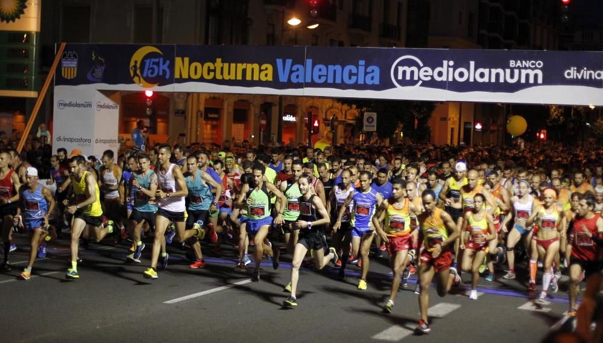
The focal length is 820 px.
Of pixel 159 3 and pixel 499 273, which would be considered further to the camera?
pixel 159 3

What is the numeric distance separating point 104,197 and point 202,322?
7.34 meters

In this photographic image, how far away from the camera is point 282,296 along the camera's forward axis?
1145 cm

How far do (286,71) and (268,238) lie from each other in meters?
4.79

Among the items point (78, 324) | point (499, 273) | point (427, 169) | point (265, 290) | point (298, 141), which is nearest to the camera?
point (78, 324)

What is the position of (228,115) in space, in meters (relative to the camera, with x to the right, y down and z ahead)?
(-3.72, -2.89, 42.00)

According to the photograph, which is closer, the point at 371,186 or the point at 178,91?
the point at 371,186

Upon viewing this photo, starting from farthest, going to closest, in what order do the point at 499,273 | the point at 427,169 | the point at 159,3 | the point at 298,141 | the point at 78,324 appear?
the point at 298,141, the point at 159,3, the point at 427,169, the point at 499,273, the point at 78,324

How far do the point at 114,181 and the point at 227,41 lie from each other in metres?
25.9

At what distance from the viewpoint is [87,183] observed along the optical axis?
1295 centimetres

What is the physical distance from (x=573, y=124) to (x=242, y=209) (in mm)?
72475

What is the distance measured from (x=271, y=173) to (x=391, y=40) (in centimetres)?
4255

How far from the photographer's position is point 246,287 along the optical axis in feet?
39.6

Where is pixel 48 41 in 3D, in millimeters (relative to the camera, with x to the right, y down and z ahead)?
(-12474, -6378, 40406)

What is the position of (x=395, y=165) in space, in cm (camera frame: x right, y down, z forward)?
(225, -15, 1952)

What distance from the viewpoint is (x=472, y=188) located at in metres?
13.5

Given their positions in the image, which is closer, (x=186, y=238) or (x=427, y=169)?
(x=186, y=238)

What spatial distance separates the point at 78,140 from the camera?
71.6ft

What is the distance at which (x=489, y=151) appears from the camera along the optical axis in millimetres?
36562

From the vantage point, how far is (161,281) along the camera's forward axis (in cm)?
1235

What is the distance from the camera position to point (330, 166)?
19031 mm

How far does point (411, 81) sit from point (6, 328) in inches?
506

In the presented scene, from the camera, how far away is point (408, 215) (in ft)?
36.6
